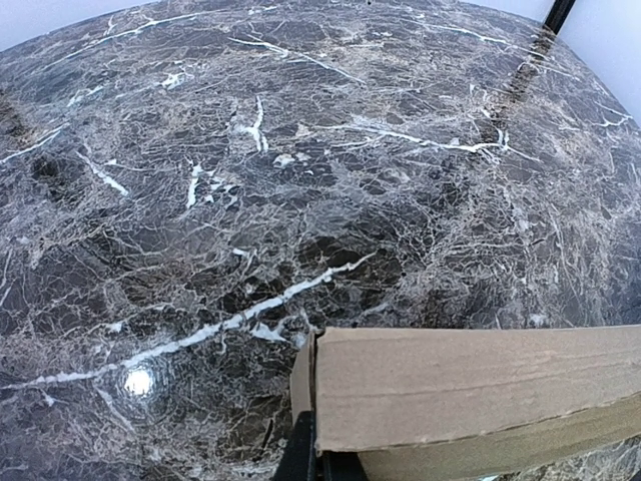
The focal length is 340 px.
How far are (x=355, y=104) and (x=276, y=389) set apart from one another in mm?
244

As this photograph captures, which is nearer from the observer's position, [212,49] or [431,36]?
[212,49]

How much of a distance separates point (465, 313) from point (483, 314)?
0.57 inches

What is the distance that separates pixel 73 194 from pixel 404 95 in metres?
0.312

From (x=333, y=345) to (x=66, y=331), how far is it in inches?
7.31

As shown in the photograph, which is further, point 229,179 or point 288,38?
point 288,38

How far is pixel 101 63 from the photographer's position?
31.5 cm

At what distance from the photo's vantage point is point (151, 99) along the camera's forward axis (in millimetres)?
284

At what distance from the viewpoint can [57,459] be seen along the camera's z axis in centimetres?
14.1

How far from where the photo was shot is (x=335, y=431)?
0.075m

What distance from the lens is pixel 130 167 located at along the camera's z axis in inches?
9.62

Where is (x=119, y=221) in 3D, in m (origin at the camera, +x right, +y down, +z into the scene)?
(-0.139, -0.014, 0.221)

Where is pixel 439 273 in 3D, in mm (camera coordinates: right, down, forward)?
(86, 21, 222)

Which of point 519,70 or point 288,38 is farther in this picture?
point 519,70

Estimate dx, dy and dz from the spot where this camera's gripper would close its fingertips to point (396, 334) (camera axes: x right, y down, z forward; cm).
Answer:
(2.6, -2.3, 1.9)

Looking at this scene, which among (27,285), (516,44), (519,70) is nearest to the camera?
(27,285)

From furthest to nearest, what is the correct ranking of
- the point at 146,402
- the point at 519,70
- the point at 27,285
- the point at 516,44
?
1. the point at 516,44
2. the point at 519,70
3. the point at 27,285
4. the point at 146,402

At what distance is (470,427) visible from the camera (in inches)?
2.77

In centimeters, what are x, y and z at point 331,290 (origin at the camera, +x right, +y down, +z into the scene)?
(1.2, 3.0, 21.1)

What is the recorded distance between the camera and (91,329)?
184 millimetres

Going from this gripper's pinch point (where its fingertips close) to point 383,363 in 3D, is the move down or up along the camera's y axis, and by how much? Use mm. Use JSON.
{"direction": "up", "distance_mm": 18}

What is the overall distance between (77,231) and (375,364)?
231mm

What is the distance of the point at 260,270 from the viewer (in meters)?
0.213

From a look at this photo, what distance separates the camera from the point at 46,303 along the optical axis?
0.614ft

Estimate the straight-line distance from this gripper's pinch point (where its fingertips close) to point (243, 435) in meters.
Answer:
0.099

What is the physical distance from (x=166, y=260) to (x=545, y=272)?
0.921 ft

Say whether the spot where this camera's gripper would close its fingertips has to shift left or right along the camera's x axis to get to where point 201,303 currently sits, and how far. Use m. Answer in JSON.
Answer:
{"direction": "left", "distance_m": 0.070}
